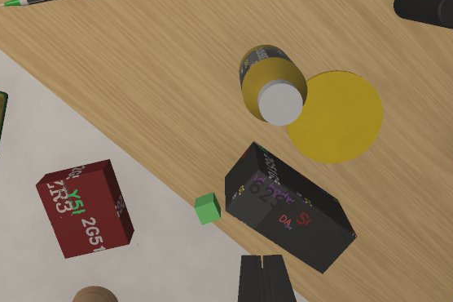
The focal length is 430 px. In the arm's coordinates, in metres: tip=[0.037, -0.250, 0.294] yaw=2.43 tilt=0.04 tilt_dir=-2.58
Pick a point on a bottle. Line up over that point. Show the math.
Bottle: at (272, 85)
Going straight down, the gripper lands at: (235, 75)
Offset right in the picture ≈ 0.022 m
Offset up in the picture ≈ 0.018 m, ignoring height (the point only appears below the landing spot because of the viewpoint)
Picture right, in the arm's axes = (cos(yaw), sin(yaw)) = (cos(2.43), sin(2.43)) = (-0.757, 0.653)
Picture up, in the arm's axes = (-sin(yaw), cos(yaw)) = (-0.653, -0.757)
Move = offset right × picture right + offset up × picture up = 0.022 × (-0.757, 0.653) + 0.018 × (-0.653, -0.757) = (-0.028, 0.001) m
Goal = tip + move = (0.037, -0.250) + (-0.028, 0.001) = (0.009, -0.249) m
Length of the move = √((-0.028)² + 0.001²) = 0.028 m
Lined up before the move (within 0.02 m)? 0.028 ≥ 0.02, so no
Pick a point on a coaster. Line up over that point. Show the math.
Coaster: at (337, 117)
Going straight down, the gripper lands at: (235, 75)
Offset right in the picture ≈ 0.098 m
Offset up in the picture ≈ -0.041 m
Picture right, in the arm's axes = (cos(yaw), sin(yaw)) = (cos(2.43), sin(2.43)) = (-0.757, 0.653)
Picture up, in the arm's axes = (-sin(yaw), cos(yaw)) = (-0.653, -0.757)
Move = offset right × picture right + offset up × picture up = 0.098 × (-0.757, 0.653) + (-0.041) × (-0.653, -0.757) = (-0.047, 0.095) m
Goal = tip + move = (0.037, -0.250) + (-0.047, 0.095) = (-0.010, -0.155) m
Length of the move = √((-0.047)² + 0.095²) = 0.106 m
Lined up before the move (within 0.02 m)? 0.106 ≥ 0.02, so no
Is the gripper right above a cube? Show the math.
Cube: at (208, 208)
Going straight down, the gripper lands at: (235, 75)
Offset right in the picture ≈ -0.027 m
Offset up in the picture ≈ -0.129 m
Picture right, in the arm's axes = (cos(yaw), sin(yaw)) = (cos(2.43), sin(2.43)) = (-0.757, 0.653)
Picture up, in the arm's axes = (-sin(yaw), cos(yaw)) = (-0.653, -0.757)
Move = offset right × picture right + offset up × picture up = -0.027 × (-0.757, 0.653) + (-0.129) × (-0.653, -0.757) = (0.105, 0.080) m
Goal = tip + move = (0.037, -0.250) + (0.105, 0.080) = (0.142, -0.170) m
Length of the move = √(0.105² + 0.080²) = 0.132 m
Lined up (within 0.02 m)? 0.132 ≥ 0.02, so no
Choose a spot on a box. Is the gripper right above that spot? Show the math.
Box: at (287, 208)
Going straight down, the gripper lands at: (235, 75)
Offset right in the picture ≈ 0.042 m
Offset up in the picture ≈ -0.101 m
Picture right, in the arm's axes = (cos(yaw), sin(yaw)) = (cos(2.43), sin(2.43)) = (-0.757, 0.653)
Picture up, in the arm's axes = (-sin(yaw), cos(yaw)) = (-0.653, -0.757)
Move = offset right × picture right + offset up × picture up = 0.042 × (-0.757, 0.653) + (-0.101) × (-0.653, -0.757) = (0.034, 0.104) m
Goal = tip + move = (0.037, -0.250) + (0.034, 0.104) = (0.071, -0.146) m
Length of the move = √(0.034² + 0.104²) = 0.109 m
Lined up (within 0.02 m)? 0.109 ≥ 0.02, so no
